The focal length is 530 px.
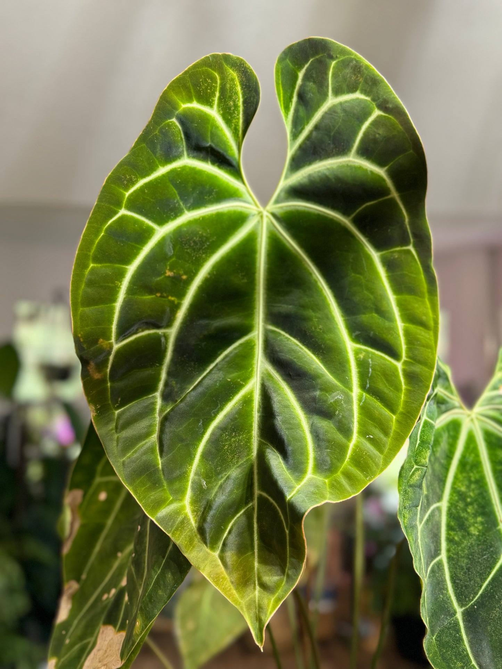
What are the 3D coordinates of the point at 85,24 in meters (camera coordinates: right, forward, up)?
(-0.47, 1.50, 0.89)

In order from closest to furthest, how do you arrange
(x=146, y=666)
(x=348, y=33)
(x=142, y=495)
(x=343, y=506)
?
(x=142, y=495)
(x=348, y=33)
(x=146, y=666)
(x=343, y=506)

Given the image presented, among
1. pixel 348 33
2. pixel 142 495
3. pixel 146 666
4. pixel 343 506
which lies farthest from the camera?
pixel 343 506

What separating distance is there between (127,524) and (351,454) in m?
0.27

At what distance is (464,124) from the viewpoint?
1.93 meters

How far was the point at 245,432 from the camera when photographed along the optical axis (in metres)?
0.37

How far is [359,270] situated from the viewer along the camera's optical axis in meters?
0.39

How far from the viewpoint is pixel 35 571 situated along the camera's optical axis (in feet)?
5.99

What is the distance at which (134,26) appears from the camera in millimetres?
1531

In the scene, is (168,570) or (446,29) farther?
(446,29)

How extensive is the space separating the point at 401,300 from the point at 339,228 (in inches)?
2.9

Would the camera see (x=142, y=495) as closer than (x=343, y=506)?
Yes

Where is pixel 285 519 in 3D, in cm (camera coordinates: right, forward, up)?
(2, 34, -12)

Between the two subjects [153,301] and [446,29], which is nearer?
[153,301]

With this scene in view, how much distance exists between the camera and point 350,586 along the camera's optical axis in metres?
2.53

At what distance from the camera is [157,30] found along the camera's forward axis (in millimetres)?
1555

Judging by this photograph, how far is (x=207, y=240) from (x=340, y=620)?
2.59 metres

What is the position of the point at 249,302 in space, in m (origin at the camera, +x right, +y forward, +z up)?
(0.00, 0.40, 0.02)

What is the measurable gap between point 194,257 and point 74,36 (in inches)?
57.4

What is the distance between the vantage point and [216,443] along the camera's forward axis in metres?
0.37

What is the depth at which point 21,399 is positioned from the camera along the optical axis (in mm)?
2344

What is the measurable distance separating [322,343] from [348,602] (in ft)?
8.31

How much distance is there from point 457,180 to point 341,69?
1.99 m
